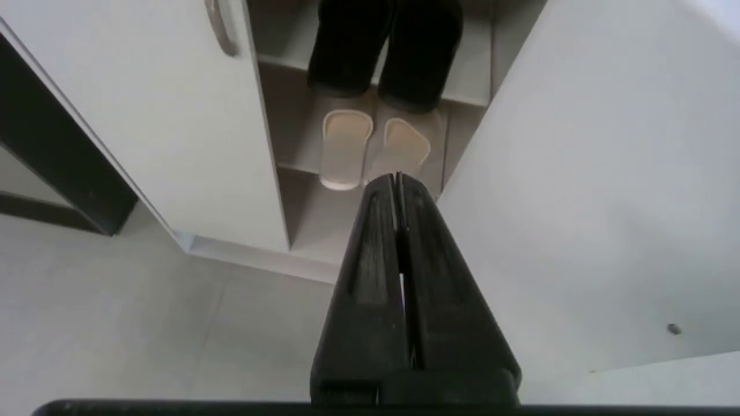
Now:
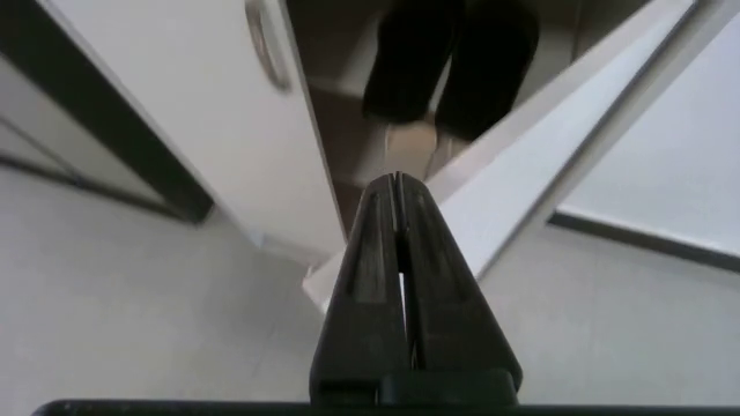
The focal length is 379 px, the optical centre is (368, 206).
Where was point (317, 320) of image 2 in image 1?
[257, 321]
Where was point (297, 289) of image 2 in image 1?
[234, 291]
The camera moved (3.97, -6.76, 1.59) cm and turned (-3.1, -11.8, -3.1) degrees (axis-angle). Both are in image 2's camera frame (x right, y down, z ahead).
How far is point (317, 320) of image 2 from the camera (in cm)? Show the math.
Match in image 1: (257, 321)
Lens distortion: small
Without the rotation = (257, 321) rotated by (3.1, 11.8, 3.1) degrees = (334, 291)
Shift in y = 291 - 320 = -29 px
Pixels from centre = 291 - 206 = 85 px
Depth = (focal length * move down - pixels from centre * move ahead) / shift = (379 * (-6.76) - 85 * 1.59) / (-29) = (-2562.04 - 135.15) / (-29) = -2697.19 / (-29) = 93.0 cm
